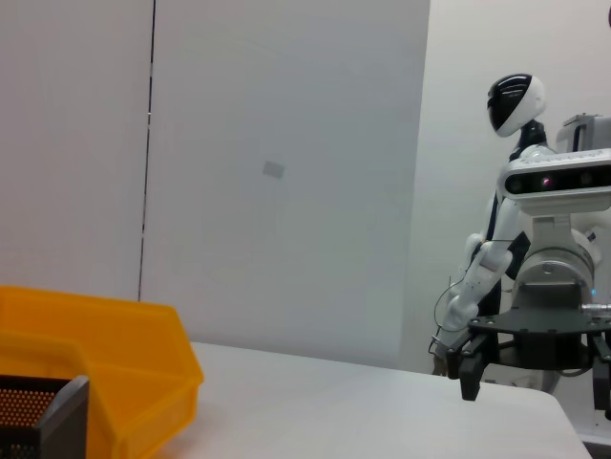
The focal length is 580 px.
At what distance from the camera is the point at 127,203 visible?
0.84 m

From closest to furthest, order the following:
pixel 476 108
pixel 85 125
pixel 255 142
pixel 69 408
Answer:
pixel 69 408 < pixel 85 125 < pixel 255 142 < pixel 476 108

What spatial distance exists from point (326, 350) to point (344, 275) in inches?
4.39

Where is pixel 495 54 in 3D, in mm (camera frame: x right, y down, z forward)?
(795, -720, 2386)

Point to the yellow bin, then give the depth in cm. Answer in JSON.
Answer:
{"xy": [114, 363], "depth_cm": 53.5}

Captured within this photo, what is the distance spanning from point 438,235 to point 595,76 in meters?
0.87

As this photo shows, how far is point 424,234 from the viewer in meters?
2.47

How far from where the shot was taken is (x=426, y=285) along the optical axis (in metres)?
2.49

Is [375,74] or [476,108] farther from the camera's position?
[476,108]

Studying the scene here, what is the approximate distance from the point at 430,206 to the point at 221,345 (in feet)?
5.77

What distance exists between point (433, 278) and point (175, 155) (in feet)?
5.95

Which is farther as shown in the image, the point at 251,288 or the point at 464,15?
the point at 464,15

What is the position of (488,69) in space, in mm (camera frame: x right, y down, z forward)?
(769, -663, 2390)

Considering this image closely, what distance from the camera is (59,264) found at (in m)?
0.74

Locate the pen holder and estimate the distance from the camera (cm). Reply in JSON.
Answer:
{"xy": [43, 421], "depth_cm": 29.8}

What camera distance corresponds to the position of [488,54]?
2391 millimetres

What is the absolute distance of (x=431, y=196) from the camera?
2.45 meters

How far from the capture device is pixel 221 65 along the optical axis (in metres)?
0.83

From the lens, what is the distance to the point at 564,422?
64.4 cm
